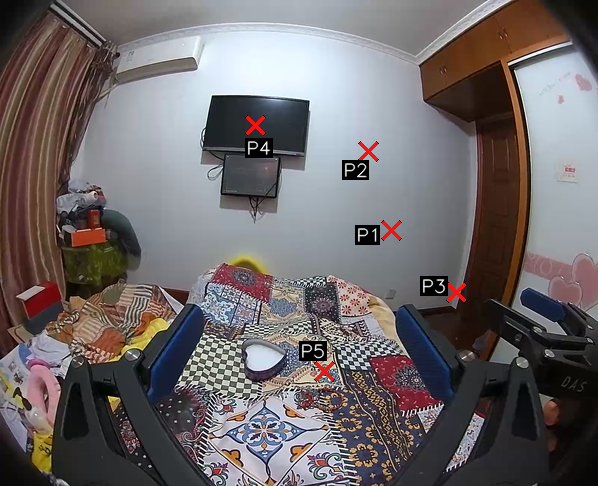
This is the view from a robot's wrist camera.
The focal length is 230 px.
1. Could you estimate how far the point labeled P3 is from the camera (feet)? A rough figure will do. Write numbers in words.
Six feet
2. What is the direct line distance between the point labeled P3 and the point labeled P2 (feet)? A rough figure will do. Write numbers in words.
Six feet
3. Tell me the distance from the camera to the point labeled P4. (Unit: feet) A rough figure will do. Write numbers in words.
Five feet
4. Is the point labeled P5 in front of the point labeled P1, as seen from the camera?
Yes
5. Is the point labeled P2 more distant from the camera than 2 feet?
Yes
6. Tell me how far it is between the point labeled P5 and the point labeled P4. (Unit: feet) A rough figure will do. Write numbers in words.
Five feet
